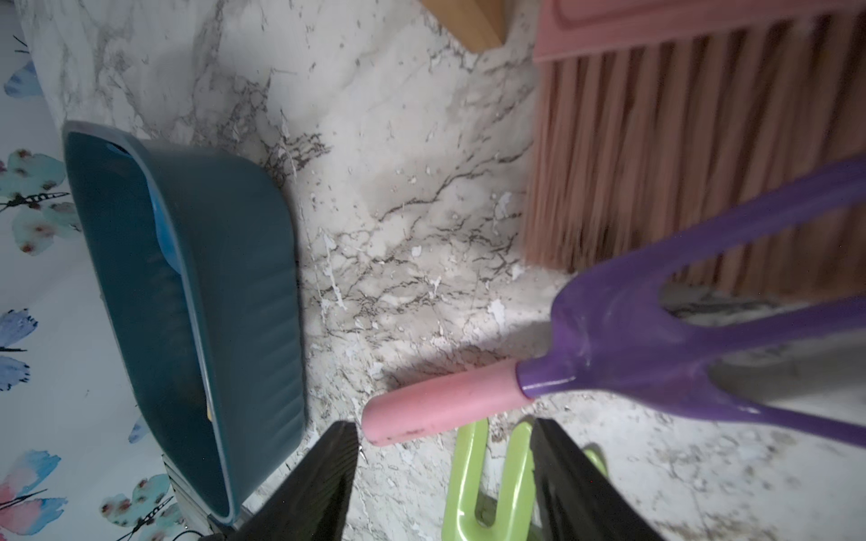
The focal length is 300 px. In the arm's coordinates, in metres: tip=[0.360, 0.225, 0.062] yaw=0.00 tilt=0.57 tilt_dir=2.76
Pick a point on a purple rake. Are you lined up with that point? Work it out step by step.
Purple rake: pixel (608, 341)
Going straight down, the gripper lands at: (479, 383)
Offset right in the image ≈ 0.042 m
Offset up in the image ≈ 0.032 m
Image right, in the arm's axes = (cos(yaw), sin(yaw)) = (cos(0.00), sin(0.00)) = (1.000, 0.000)
Image up, in the arm's axes = (-sin(yaw), cos(yaw)) = (0.000, 1.000)
Move = offset right × image right + offset up × image up = 0.042 × (1.000, 0.000) + 0.032 × (0.000, 1.000) = (0.042, 0.032) m
Target = tip + move = (0.360, 0.225) + (0.042, 0.032) = (0.402, 0.257) m
Length of the move = √(0.042² + 0.032²) = 0.053 m
Lined up (within 0.02 m)? 0.053 ≥ 0.02, so no
